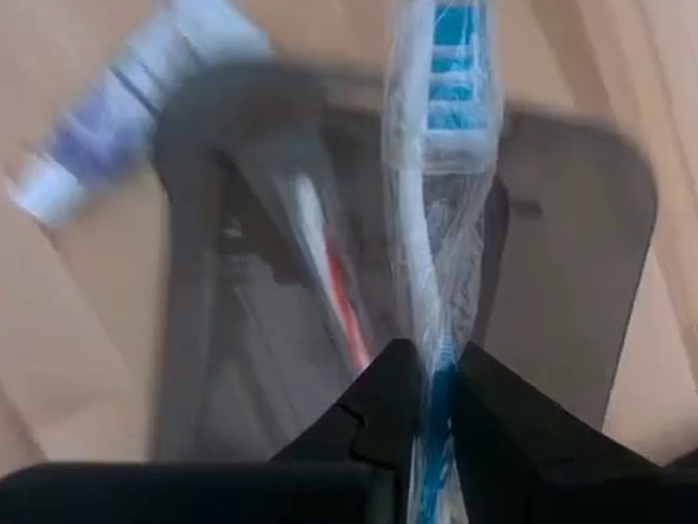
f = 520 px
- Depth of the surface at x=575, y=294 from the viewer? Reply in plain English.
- Along the camera's viewing axis, the surface at x=575, y=294 is 23 centimetres out.
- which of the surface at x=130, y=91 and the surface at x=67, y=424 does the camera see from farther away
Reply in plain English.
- Looking at the surface at x=130, y=91 and the surface at x=67, y=424, the one further back is the surface at x=67, y=424.
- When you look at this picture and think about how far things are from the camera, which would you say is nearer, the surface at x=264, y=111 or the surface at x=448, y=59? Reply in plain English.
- Of the surface at x=264, y=111 and the surface at x=448, y=59, the camera is closer to the surface at x=448, y=59.
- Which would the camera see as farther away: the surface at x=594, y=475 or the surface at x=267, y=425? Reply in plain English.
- Of the surface at x=594, y=475 and the surface at x=267, y=425, the one with the larger depth is the surface at x=267, y=425.
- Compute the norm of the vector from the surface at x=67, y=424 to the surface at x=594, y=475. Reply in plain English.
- The surface at x=594, y=475 lies at a distance from the surface at x=67, y=424 of about 22 centimetres.
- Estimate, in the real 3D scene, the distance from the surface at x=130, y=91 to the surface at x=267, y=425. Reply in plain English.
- The surface at x=130, y=91 and the surface at x=267, y=425 sit about 14 centimetres from each other.
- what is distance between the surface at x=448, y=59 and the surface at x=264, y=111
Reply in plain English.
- The direct distance between the surface at x=448, y=59 and the surface at x=264, y=111 works out to 12 centimetres.
